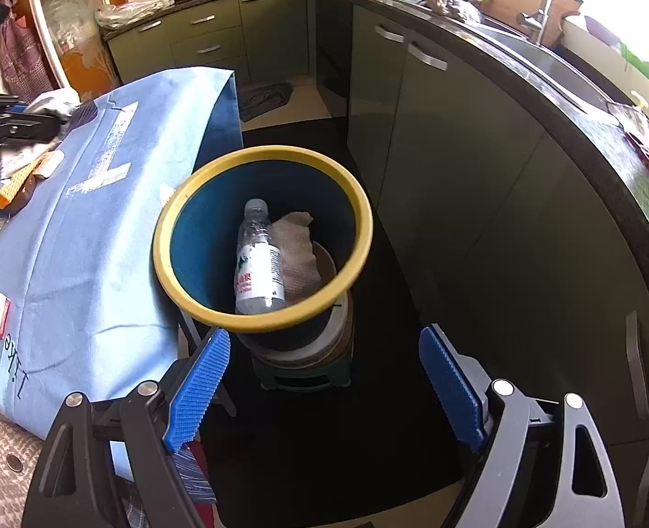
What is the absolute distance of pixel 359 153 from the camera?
107.2 centimetres

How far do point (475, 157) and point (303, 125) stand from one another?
1213 mm

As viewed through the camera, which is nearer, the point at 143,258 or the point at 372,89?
the point at 143,258

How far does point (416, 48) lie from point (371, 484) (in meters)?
1.098

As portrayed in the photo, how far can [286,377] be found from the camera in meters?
0.586

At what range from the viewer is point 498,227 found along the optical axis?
0.392 metres

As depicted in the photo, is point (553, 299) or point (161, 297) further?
point (553, 299)

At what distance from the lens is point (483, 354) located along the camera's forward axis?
19.13 inches

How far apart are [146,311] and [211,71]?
0.448 m

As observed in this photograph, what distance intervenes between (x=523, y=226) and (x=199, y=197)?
0.447 metres

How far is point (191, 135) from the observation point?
356 millimetres

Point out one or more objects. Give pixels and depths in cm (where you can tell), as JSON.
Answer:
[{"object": "clear plastic bottle", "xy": [257, 262]}, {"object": "bin", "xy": [360, 203], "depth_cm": 29.0}, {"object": "crumpled paper towel", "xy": [296, 249], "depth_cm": 37.9}]

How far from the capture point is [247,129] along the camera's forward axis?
1.441 metres

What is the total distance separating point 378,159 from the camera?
2.917 ft

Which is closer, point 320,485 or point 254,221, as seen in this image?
point 254,221

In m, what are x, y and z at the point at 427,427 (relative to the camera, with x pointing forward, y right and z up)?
(0.710, 0.312, -0.492)

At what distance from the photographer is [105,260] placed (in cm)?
20.4

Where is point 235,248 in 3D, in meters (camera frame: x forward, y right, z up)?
(0.424, -0.138, 0.024)
